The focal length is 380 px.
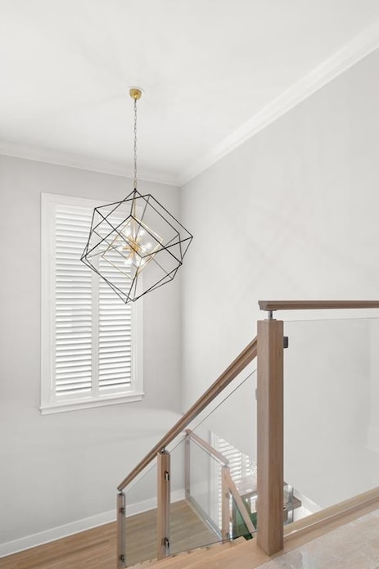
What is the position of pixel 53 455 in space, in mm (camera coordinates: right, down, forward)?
(-1346, 1712, 3891)

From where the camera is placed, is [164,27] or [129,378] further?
[129,378]

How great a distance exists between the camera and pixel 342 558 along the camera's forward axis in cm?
130

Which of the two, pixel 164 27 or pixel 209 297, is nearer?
pixel 164 27

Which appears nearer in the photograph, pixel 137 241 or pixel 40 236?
pixel 137 241

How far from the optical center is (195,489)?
7.00ft

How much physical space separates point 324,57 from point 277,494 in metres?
2.46

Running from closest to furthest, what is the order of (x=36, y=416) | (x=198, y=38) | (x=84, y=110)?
(x=198, y=38) → (x=84, y=110) → (x=36, y=416)

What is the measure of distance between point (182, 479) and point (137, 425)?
221cm

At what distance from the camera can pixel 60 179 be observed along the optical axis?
4.02 metres

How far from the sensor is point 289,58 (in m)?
2.40

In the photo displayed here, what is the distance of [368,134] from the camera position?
7.19 feet

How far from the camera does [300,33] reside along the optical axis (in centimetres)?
218

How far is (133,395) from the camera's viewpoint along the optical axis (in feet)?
13.9

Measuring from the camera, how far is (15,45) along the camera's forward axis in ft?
7.84

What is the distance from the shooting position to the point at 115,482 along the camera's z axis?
4150 mm

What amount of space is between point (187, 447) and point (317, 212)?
171 centimetres

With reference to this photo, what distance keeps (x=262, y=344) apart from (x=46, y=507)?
3510 mm

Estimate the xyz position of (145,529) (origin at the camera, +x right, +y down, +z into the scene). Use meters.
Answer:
(-0.31, 1.74, 2.71)

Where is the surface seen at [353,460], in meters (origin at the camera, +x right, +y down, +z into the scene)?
(0.78, 0.84, 1.75)

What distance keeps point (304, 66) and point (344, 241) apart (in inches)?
45.9

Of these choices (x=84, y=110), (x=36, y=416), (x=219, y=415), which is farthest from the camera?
(x=36, y=416)

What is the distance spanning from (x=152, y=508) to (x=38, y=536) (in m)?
1.99
